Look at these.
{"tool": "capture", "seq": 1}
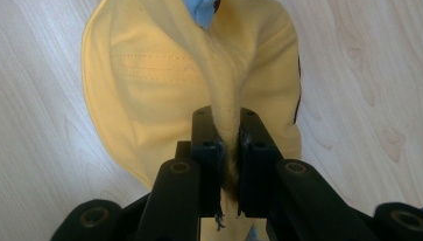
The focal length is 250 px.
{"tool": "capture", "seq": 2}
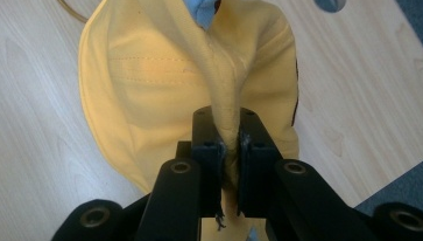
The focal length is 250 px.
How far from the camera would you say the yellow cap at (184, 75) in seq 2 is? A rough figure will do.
12 cm
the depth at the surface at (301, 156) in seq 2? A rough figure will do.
32 cm
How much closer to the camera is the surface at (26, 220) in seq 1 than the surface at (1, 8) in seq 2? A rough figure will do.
4 cm
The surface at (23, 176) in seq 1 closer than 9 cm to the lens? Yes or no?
no
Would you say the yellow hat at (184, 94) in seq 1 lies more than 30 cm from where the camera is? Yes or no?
no
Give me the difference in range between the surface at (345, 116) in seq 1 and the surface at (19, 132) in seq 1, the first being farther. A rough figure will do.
4 cm
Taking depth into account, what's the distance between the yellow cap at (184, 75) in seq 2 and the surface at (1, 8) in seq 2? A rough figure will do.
30 cm
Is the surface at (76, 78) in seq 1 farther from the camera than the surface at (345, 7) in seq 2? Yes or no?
no
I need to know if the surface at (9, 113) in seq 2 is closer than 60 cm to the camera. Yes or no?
yes
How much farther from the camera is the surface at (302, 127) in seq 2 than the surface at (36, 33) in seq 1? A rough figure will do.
11 cm
